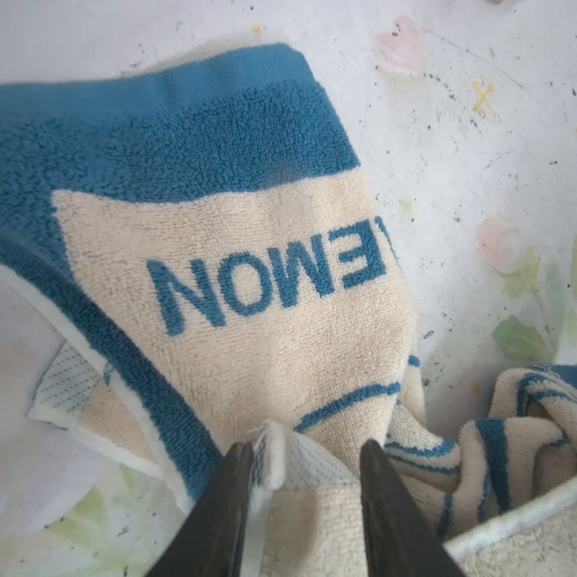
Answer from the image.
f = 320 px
1. Tell me the along-axis distance from the gripper's tips to the towel at (169, 197). Report lengths in inches. A rough figure will do.
3 inches
2. For the gripper to line up with the yellow cross, what vertical move in the gripper's own frame is needed?
A) 4 inches down B) 4 inches up
B)
3. what's the side-to-side gap from the fingers to the yellow cross
A) 5 inches to the right B) 5 inches to the left
A)
4. If the end effector should aim straight at the towel at (169, 197), what in-plane move is needed?
A) 2 inches to the right / 2 inches up B) 2 inches to the left / 2 inches down C) 2 inches to the right / 2 inches down D) 2 inches to the left / 2 inches up
D)
5. Measured only along the gripper's pointing direction, how far away from the fingertips is the yellow cross?
A) 3 inches B) 7 inches
B)
